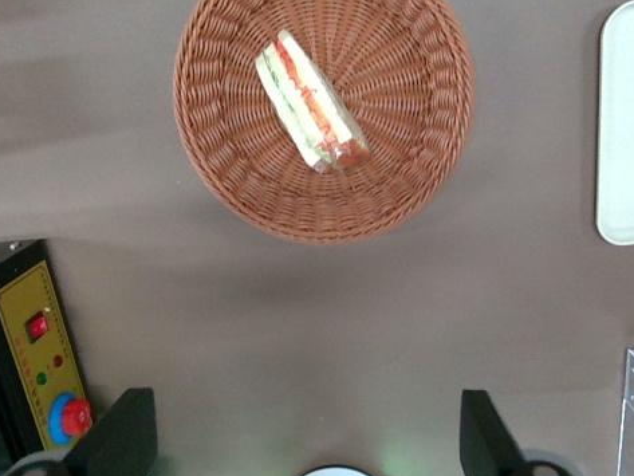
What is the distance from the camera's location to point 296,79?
0.48 meters

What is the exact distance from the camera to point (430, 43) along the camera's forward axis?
1.657 feet

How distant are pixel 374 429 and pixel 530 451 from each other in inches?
8.36

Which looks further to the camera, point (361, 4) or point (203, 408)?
point (203, 408)

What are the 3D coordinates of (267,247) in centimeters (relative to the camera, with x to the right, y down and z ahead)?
(-5.8, 1.1, 62.0)

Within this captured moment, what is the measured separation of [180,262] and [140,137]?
15.1cm

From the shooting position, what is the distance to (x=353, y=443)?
70.7 cm

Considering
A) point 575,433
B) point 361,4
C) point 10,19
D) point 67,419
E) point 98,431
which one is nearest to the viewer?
point 98,431

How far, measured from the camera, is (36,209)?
0.62 metres

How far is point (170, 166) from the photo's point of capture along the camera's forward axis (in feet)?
1.95

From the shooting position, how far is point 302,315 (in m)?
0.65

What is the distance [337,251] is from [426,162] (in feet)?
0.50

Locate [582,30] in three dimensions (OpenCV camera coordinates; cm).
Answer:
(27.7, -21.7, 52.0)

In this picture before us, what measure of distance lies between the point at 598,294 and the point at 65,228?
25.38 inches

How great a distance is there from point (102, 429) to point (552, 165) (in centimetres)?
55.7

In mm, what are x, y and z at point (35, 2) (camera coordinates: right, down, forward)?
(-288, -242, 546)

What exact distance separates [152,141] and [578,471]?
707mm

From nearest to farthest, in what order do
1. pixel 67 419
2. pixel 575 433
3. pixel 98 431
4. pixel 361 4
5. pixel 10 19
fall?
pixel 98 431 < pixel 361 4 < pixel 10 19 < pixel 67 419 < pixel 575 433

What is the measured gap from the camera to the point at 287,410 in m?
0.69

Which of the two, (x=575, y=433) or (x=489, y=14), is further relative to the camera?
(x=575, y=433)

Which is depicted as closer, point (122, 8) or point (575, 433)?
point (122, 8)

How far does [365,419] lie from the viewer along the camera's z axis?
693 mm

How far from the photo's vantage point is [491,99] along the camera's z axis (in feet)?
1.80
